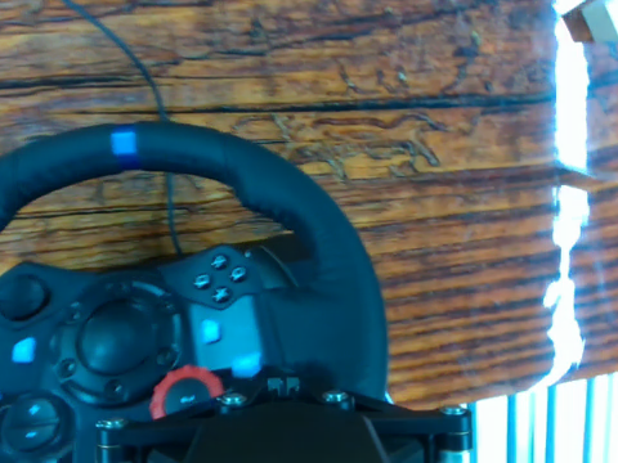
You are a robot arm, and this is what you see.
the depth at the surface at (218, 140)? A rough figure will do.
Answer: The surface at (218, 140) lies at roughly 35 cm from the camera.
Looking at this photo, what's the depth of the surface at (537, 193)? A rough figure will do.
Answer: The depth of the surface at (537, 193) is 51 cm.
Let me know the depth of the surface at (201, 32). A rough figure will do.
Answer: The surface at (201, 32) is at a depth of 43 cm.
